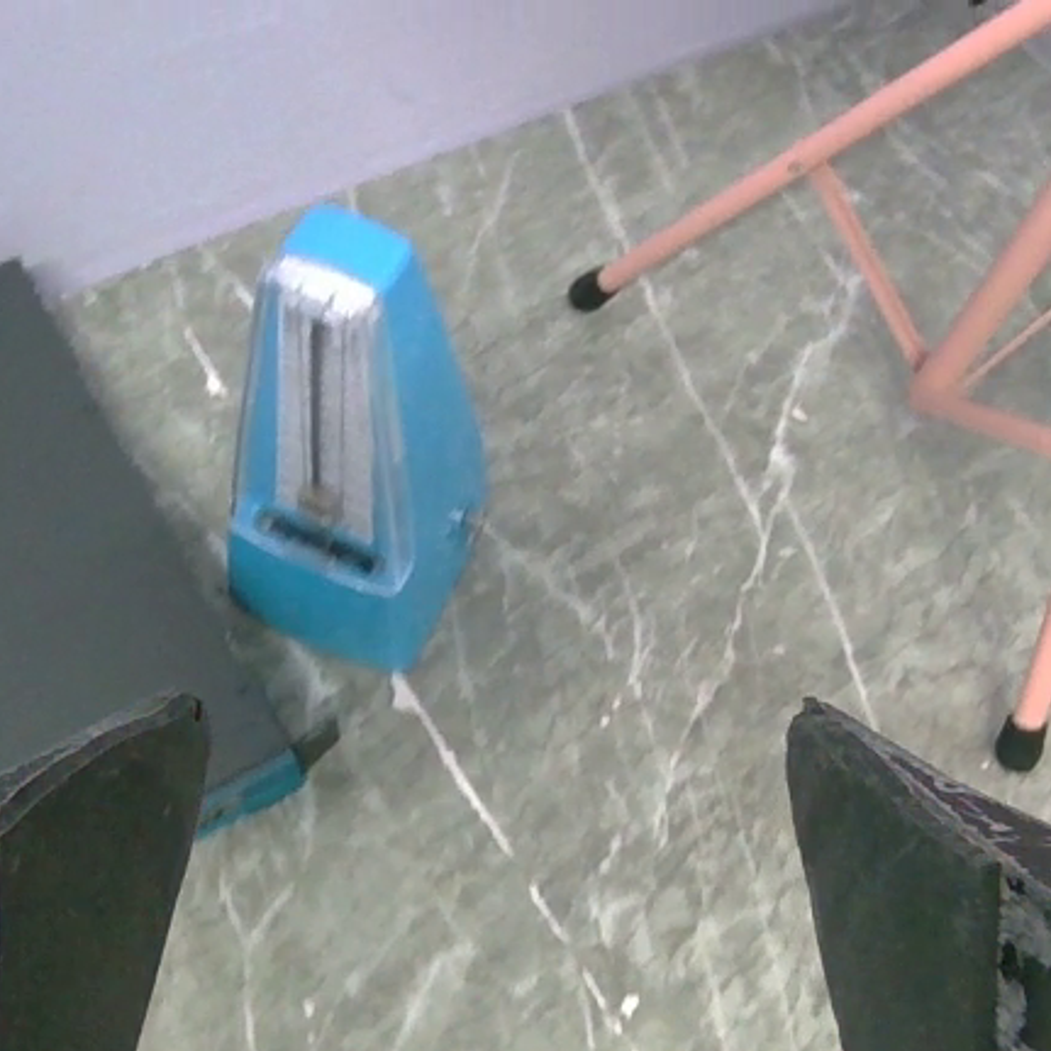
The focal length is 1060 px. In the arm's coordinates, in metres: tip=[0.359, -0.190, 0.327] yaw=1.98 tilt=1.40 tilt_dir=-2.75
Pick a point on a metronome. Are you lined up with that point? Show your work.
Metronome: pixel (352, 466)
Where the gripper would land if lowered straight down: (441, 1010)
Gap right in the image ≈ -0.045 m
Gap up in the image ≈ 0.171 m
Image right, in the arm's axes = (cos(yaw), sin(yaw)) = (cos(1.98), sin(1.98)) = (-0.398, 0.917)
Image up, in the arm's axes = (-sin(yaw), cos(yaw)) = (-0.917, -0.398)
Move = gap right × image right + gap up × image up = -0.045 × (-0.398, 0.917) + 0.171 × (-0.917, -0.398) = (-0.139, -0.109) m
New position = tip + move = (0.359, -0.190) + (-0.139, -0.109) = (0.220, -0.299) m
Distance to move = √((-0.139)² + (-0.109)²) = 0.177 m
Lined up (within 0.02 m)? 0.177 ≥ 0.02, so no
